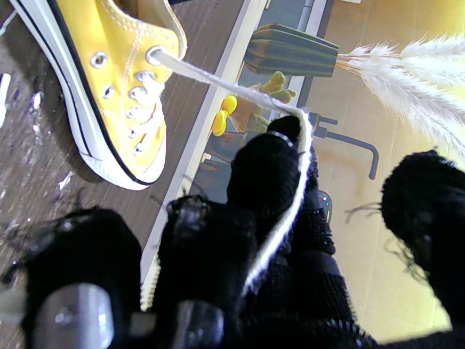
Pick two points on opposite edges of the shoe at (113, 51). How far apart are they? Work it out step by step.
True size ≈ 7.8 cm
Opposite edges: (59, 79), (178, 20)
Size in pixels = sqrt((178 - 59)^2 + (79 - 20)^2) = 133 px
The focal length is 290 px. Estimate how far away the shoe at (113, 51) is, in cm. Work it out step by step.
Distance from the camera = focal length * true size / size in pixels = 290 * 7.8 / 133 = 17.0 cm
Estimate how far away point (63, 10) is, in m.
0.129
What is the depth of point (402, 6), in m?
0.646
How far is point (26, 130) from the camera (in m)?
0.175
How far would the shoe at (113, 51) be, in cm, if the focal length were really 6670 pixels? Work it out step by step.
Distance from the camera = focal length * true size / size in pixels = 6670 * 7.8 / 133 = 391.2 cm
